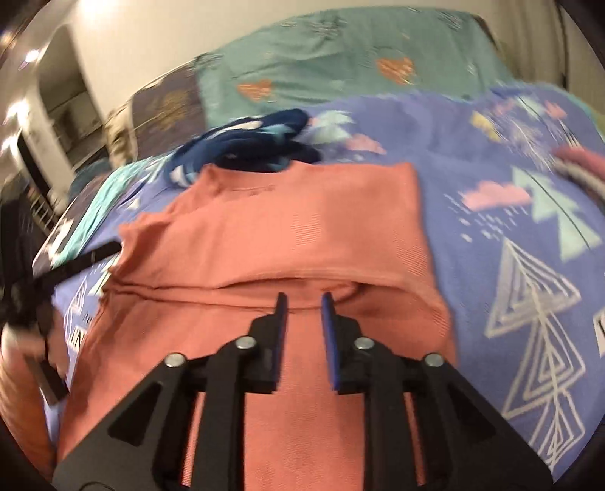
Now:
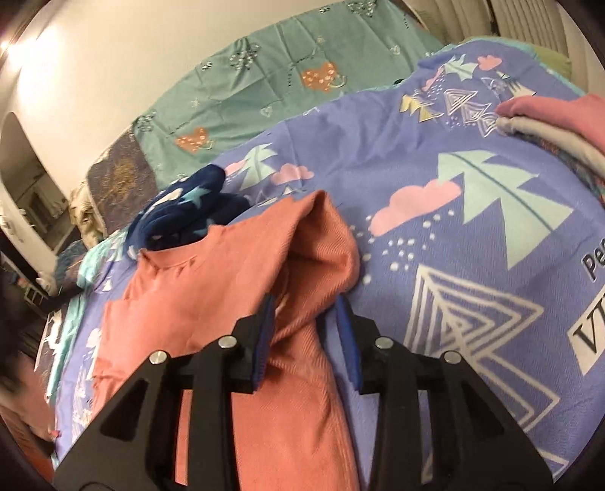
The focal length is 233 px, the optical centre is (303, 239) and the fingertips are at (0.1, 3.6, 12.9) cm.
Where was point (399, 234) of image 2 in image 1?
[488, 212]
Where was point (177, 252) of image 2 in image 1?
[249, 177]
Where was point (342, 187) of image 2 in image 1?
[430, 165]
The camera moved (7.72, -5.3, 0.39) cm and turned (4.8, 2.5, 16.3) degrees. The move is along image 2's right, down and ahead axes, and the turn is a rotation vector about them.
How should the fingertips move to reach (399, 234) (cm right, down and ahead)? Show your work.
Same point in image 1: (488, 212)
Lens distortion: too large to triangulate
Depth by eye ≈ 16.9 cm
Right of the camera ≈ 7.4 cm
Down from the camera ≈ -0.4 cm
Offset = (right, down, depth) - fingertips = (7.4, -0.4, 16.9) - (0.1, 3.6, 12.9) = (7.3, -4.0, 4.0) cm
Would closing now pinch that exact spot? no
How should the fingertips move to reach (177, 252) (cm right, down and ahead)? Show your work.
Same point in image 1: (249, 177)
Lens distortion: too large to triangulate
Depth by eye ≈ 29.7 cm
Right of the camera ≈ -18.0 cm
Down from the camera ≈ 1.8 cm
Offset = (right, down, depth) - fingertips = (-18.0, 1.8, 29.7) - (0.1, 3.6, 12.9) = (-18.1, -1.8, 16.8) cm
Would closing now pinch that exact spot? no
